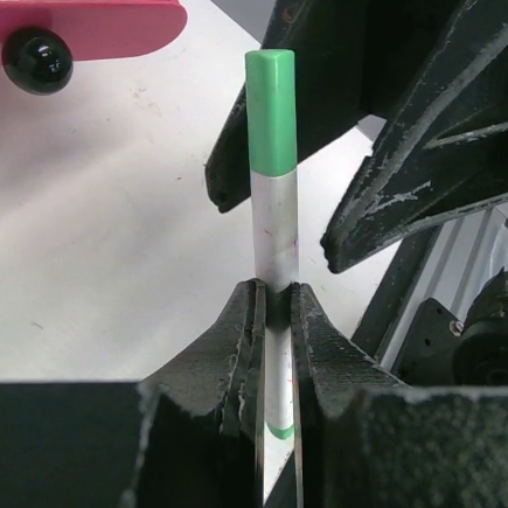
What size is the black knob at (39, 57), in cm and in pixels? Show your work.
Physical span ≈ 2.9 cm
Edge pixels: (18, 86), (56, 36)
Apparent span = √((56 - 18)² + (86 - 36)²) = 63 px
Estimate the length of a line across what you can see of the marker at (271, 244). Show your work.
Physical span ≈ 1.1 cm
Edge pixels: (253, 245), (296, 244)
Apparent span = √((296 - 253)² + (245 - 244)²) = 43 px
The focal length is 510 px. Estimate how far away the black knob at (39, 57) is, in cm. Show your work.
Depth = focal length · physical span / apparent span = 510 · 2.9 / 63 = 23.5 cm
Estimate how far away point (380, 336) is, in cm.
40.5
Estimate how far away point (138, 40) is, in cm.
28.1
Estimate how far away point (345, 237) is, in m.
0.120
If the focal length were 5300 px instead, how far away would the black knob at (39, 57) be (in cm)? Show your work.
Depth = focal length · physical span / apparent span = 5300 · 2.9 / 63 = 244.0 cm
